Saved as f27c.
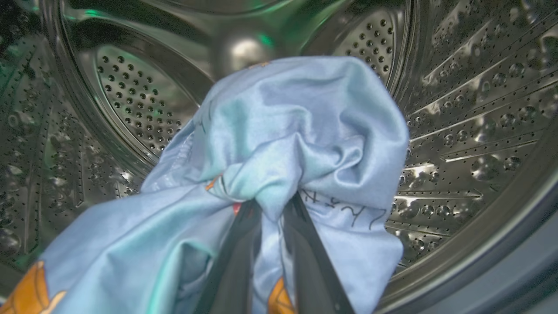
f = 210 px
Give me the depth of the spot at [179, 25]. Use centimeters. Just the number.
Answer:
24.3
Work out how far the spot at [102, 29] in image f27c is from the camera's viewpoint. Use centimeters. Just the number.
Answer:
22.7
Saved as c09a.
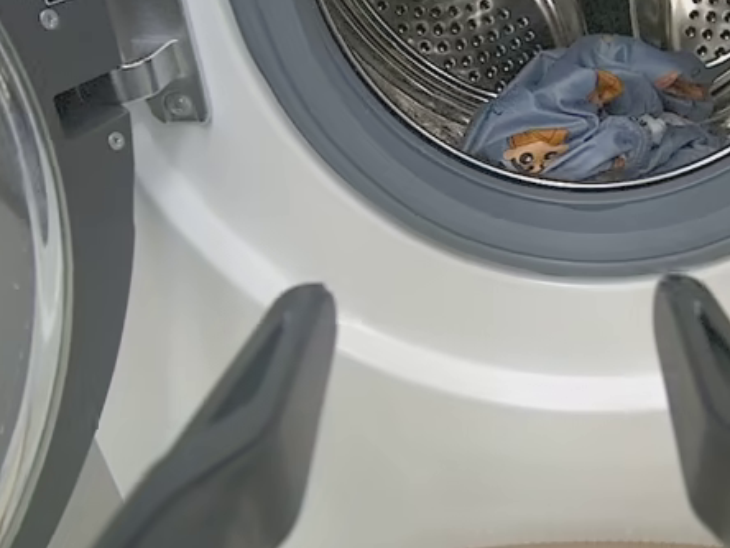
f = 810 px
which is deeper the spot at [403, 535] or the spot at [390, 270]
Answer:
spot at [403, 535]
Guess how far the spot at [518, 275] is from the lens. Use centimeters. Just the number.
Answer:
41.3
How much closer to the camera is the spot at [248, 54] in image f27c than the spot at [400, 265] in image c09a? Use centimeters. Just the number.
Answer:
14.3
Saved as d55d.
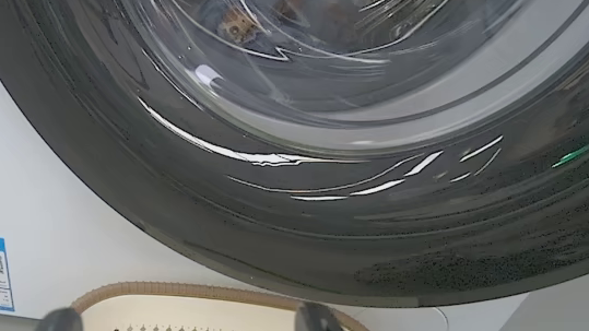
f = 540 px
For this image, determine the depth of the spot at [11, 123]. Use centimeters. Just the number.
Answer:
39.4
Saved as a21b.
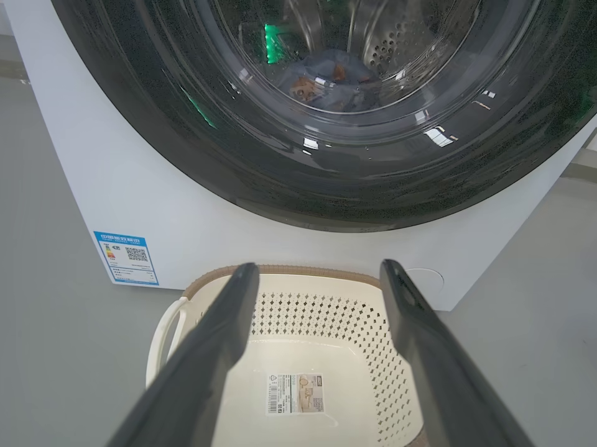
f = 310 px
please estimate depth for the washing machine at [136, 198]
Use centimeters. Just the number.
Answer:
38.1
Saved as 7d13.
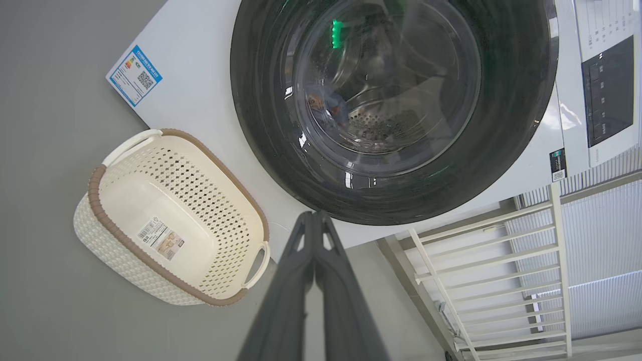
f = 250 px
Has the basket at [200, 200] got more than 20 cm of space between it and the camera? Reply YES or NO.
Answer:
YES
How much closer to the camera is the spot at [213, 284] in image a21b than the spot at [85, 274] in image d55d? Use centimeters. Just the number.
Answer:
9.8
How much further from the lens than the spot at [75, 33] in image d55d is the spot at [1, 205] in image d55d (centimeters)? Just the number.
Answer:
8.9
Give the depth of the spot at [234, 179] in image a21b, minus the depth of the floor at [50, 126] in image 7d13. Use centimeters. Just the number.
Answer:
-5.2
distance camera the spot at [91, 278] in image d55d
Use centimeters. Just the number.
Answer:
49.2
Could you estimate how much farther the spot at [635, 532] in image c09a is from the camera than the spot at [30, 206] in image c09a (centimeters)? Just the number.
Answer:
25.4
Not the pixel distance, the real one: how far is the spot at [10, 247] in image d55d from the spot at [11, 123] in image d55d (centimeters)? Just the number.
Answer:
13.8
